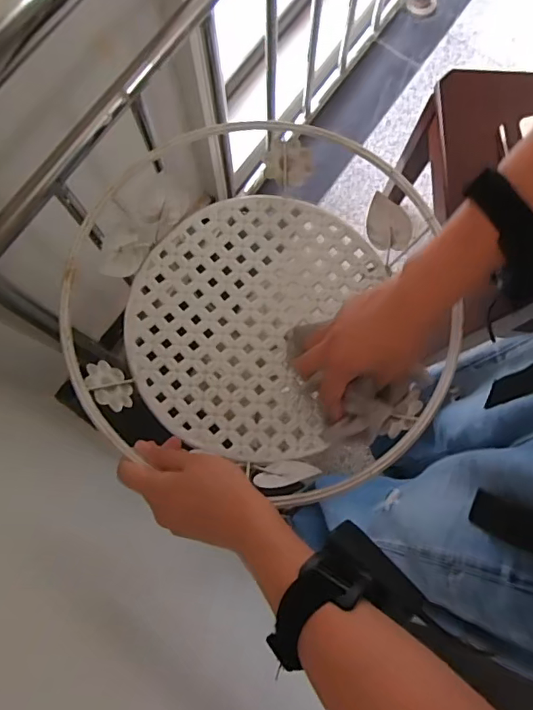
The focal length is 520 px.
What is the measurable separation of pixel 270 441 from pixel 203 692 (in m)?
0.192

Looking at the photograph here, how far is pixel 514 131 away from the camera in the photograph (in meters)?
0.827

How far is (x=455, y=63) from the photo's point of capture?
54.85 inches

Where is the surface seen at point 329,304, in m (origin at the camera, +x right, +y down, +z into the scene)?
(0.059, -0.048, 0.489)

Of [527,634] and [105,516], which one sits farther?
[105,516]

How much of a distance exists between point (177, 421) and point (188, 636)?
0.174 metres

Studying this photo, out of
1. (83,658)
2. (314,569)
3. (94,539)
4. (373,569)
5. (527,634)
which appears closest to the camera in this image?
(314,569)

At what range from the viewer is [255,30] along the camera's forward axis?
107.9cm

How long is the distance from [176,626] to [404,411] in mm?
258

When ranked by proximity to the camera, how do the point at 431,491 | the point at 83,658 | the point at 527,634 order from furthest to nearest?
the point at 431,491, the point at 527,634, the point at 83,658

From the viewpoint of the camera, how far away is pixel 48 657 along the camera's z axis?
355mm

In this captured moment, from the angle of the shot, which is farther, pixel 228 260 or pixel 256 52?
pixel 256 52

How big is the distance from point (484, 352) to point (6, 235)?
1.883 feet

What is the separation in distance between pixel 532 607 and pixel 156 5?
2.520 ft

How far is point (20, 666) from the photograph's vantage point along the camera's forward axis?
0.343 m

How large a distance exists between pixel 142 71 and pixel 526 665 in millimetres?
692

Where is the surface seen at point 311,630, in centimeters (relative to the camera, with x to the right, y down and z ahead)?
(2.3, 14.1, 26.5)

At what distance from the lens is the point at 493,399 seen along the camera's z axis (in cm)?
55.7

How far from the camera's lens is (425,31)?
138.1 centimetres

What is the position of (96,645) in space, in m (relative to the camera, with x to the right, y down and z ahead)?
(-0.124, 0.212, 0.378)

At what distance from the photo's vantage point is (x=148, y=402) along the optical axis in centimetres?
46.3

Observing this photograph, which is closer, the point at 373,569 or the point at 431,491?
the point at 373,569

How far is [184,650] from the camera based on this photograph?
1.315 feet
